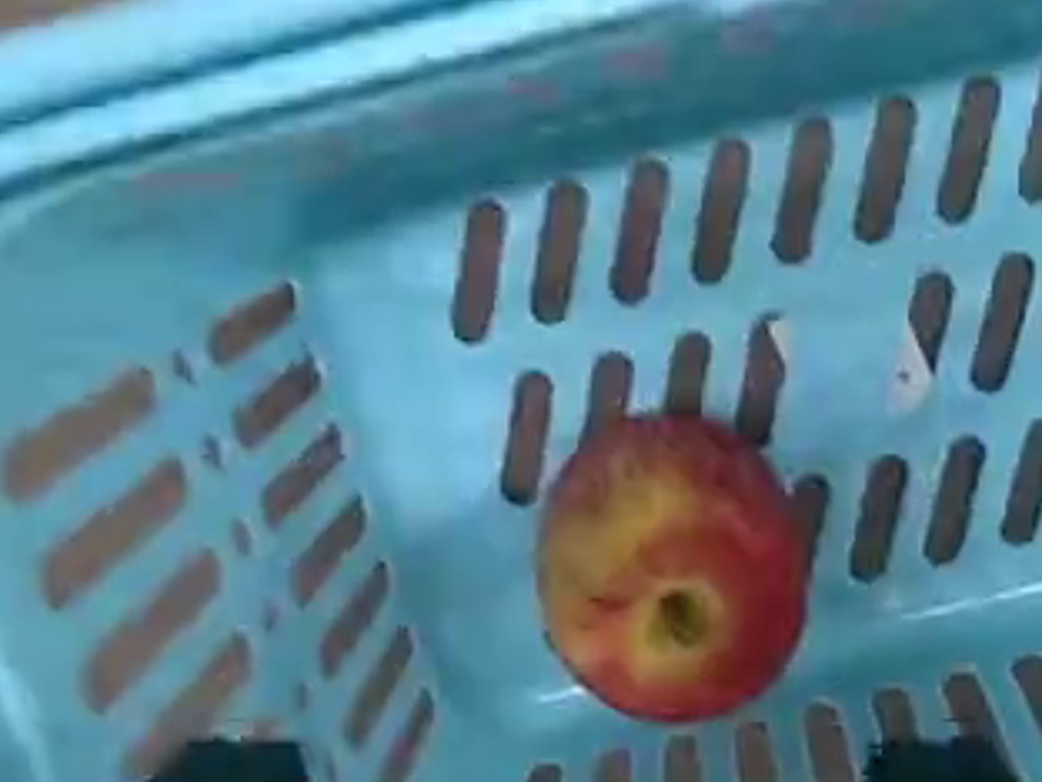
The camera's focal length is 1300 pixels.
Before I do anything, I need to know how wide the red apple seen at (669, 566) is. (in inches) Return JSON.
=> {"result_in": 2.5}
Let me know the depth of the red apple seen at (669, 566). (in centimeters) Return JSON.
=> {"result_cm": 29.7}
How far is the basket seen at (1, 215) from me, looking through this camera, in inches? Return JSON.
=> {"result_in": 6.8}
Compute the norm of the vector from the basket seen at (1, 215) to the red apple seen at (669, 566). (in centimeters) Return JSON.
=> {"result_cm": 16.7}
